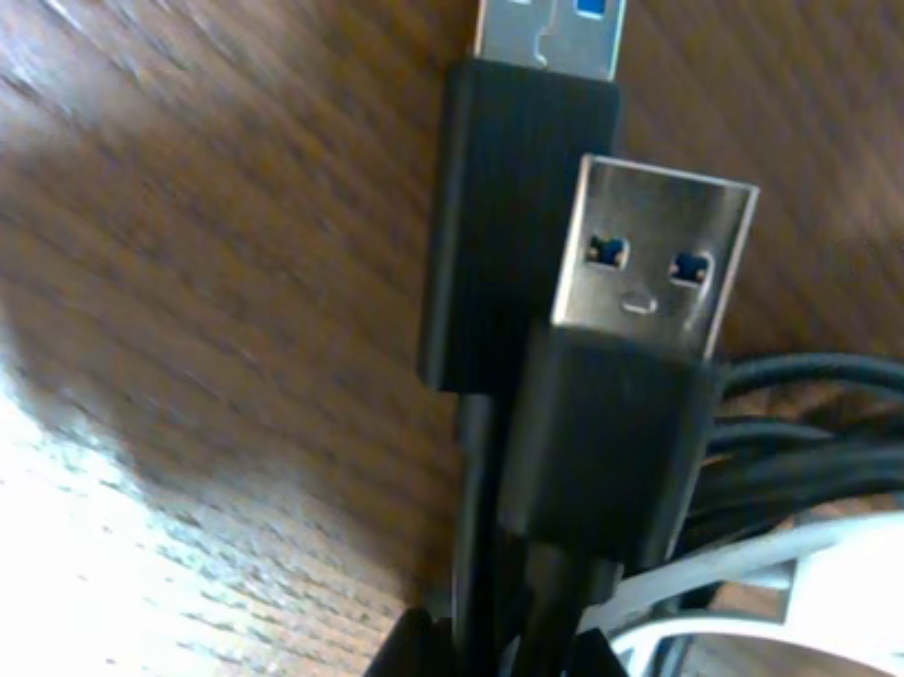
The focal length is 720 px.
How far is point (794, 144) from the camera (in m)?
0.076
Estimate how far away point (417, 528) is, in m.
0.089
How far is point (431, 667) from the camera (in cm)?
8.1
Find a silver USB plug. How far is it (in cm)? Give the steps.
Position in the image: (658, 230)
Edge pixels: (636, 341), (671, 170)
Apparent size = √((671 - 636)² + (341 - 170)²) = 175 px
Physical size ≈ 1.3 cm
Distance from the camera = focal length · physical size / apparent size = 720 · 1.3 / 175 = 5.3 cm
